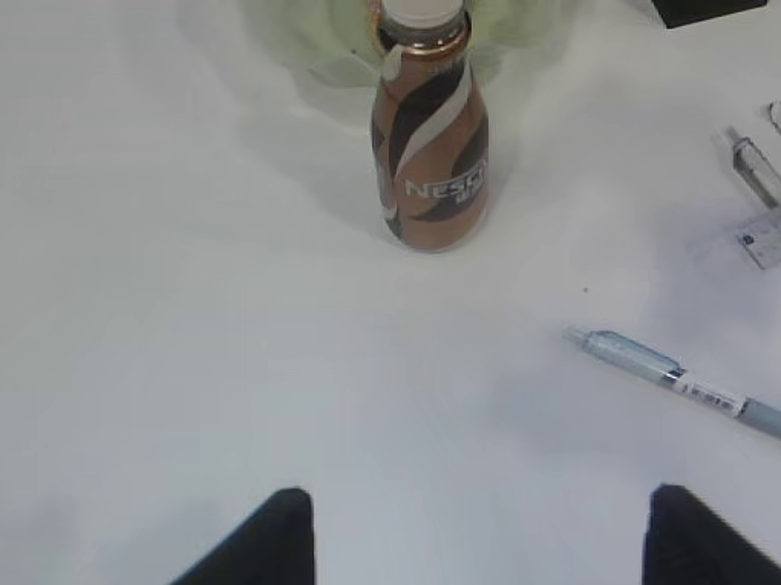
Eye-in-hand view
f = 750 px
left/right + up/down from the gripper's centerline to the bottle
=> 20 mm left / 49 mm up
In this image, is the pen located at (611,348) less than 400 mm from the tips of the fingers? Yes or no?
=> yes
